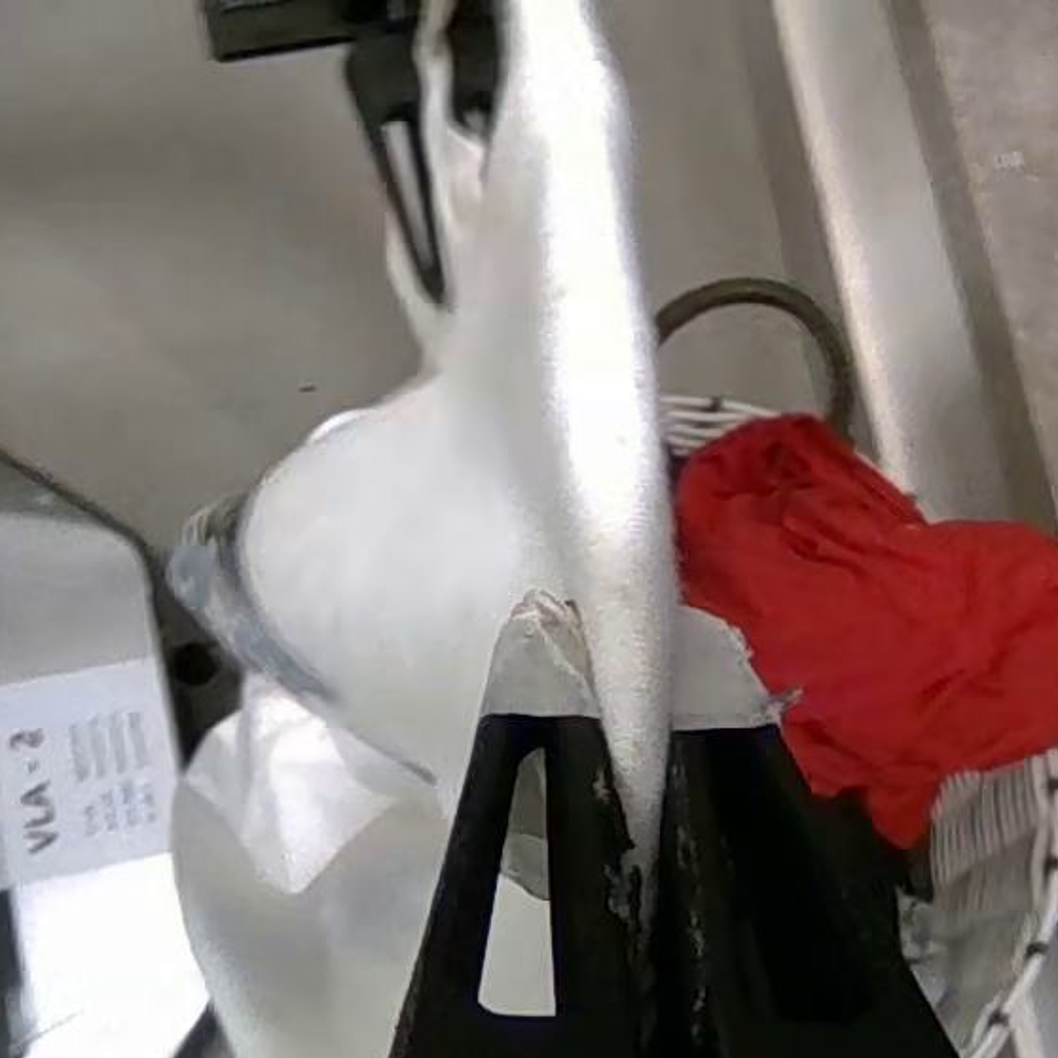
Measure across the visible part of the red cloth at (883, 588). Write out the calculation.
Actual size ≈ 20.5 cm
Edges: (764, 419), (1007, 763)
Apparent size = sqrt((1007 - 764)^2 + (763 - 419)^2) = 421 px
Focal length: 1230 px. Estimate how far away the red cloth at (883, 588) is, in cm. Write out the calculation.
Distance = focal length * actual size / apparent size = 1230 * 20.5 / 421 = 59.9 cm
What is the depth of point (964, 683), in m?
0.558
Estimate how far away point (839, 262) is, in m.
0.923
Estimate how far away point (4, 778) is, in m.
0.618
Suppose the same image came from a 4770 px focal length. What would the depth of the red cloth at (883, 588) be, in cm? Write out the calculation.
Distance = focal length * actual size / apparent size = 4770 * 20.5 / 421 = 232.3 cm
